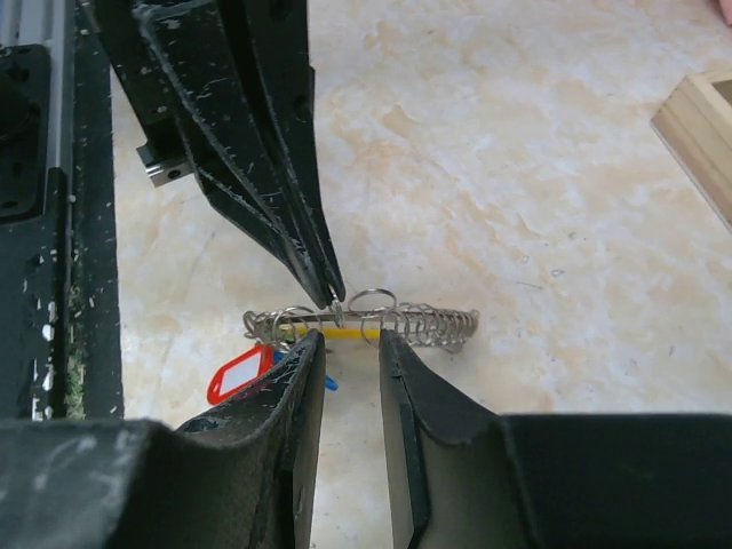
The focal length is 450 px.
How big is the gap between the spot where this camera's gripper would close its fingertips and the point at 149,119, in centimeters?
11.2

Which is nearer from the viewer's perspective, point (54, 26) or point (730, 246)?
point (730, 246)

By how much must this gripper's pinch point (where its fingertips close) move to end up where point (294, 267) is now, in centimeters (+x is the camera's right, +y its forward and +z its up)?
(-2.7, 4.2, 2.5)

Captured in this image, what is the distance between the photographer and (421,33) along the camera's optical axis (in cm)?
45.8

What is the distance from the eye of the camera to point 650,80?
43.8cm

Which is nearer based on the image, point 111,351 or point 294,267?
point 294,267

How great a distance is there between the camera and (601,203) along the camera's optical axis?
36.4 cm

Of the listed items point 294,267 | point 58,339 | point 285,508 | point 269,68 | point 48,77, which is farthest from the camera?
point 48,77

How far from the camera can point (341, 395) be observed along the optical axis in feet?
0.93

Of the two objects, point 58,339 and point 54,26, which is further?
point 54,26

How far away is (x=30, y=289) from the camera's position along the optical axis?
30.8 centimetres

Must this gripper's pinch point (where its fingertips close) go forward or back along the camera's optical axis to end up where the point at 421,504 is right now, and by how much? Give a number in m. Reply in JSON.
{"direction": "back", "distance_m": 0.079}

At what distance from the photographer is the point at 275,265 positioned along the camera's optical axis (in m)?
0.33

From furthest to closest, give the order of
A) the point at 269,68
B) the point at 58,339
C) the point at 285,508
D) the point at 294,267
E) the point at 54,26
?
the point at 54,26 → the point at 58,339 → the point at 294,267 → the point at 269,68 → the point at 285,508

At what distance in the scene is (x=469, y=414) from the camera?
3.14 inches

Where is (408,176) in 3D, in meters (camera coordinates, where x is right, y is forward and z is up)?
(0.035, 0.369, 0.083)

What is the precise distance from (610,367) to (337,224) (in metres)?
0.22

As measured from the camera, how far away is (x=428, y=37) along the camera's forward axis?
456mm

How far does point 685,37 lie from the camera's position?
47.2cm

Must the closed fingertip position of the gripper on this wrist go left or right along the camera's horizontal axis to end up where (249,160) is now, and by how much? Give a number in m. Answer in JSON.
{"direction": "left", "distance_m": 0.037}

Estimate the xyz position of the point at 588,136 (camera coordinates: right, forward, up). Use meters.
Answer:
(0.200, 0.399, 0.127)

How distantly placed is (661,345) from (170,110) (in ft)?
1.08

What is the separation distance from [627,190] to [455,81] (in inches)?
7.22

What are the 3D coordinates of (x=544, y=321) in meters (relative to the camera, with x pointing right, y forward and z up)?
(0.125, 0.313, -0.031)

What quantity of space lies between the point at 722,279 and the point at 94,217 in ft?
1.61

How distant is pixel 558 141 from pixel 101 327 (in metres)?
0.40

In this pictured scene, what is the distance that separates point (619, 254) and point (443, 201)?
5.54 inches
